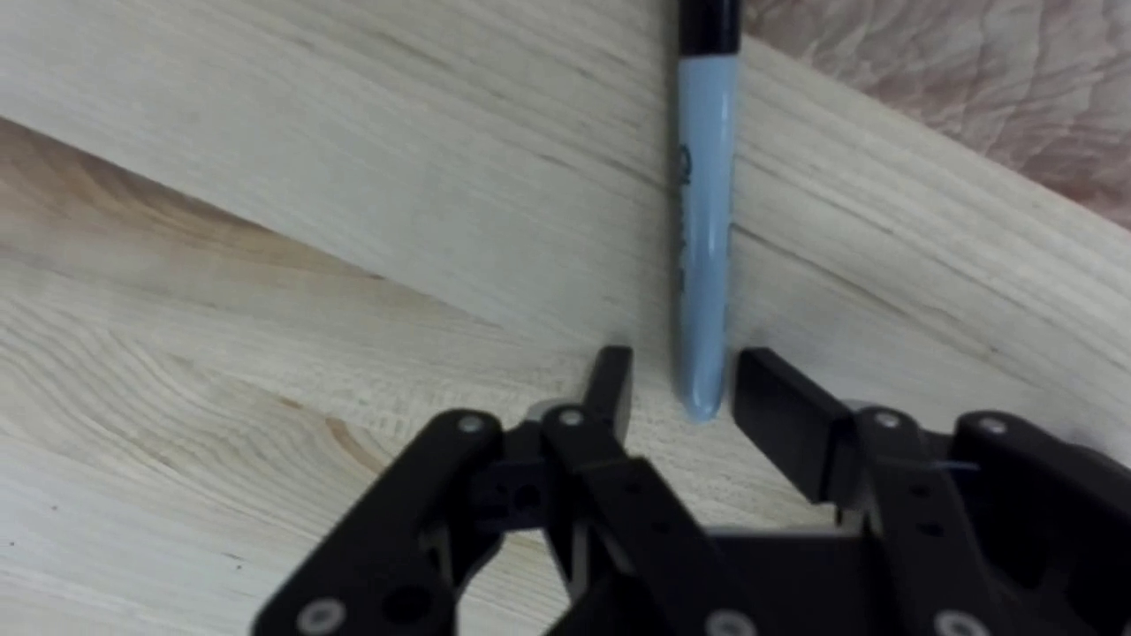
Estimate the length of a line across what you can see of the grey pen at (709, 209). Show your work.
Real size ≈ 1.1 cm
Endpoints: (680, 209), (730, 210)
Apparent size = √((730 - 680)² + (210 - 209)²) = 50 px
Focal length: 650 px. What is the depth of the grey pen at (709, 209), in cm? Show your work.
Distance from the camera = focal length · real size / apparent size = 650 · 1.1 / 50 = 14.3 cm
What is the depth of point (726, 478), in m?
0.18
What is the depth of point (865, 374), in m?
0.17
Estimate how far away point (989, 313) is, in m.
0.16
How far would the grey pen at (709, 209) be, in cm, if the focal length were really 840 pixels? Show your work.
Distance from the camera = focal length · real size / apparent size = 840 · 1.1 / 50 = 18.5 cm
